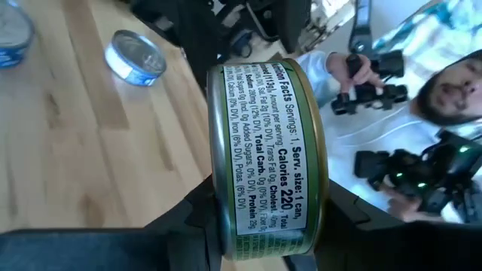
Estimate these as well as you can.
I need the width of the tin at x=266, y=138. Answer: Close to 3.4 centimeters.
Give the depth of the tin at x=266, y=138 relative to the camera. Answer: Looks like 7.2 centimeters.
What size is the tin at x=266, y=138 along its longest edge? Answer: close to 6.6 centimeters
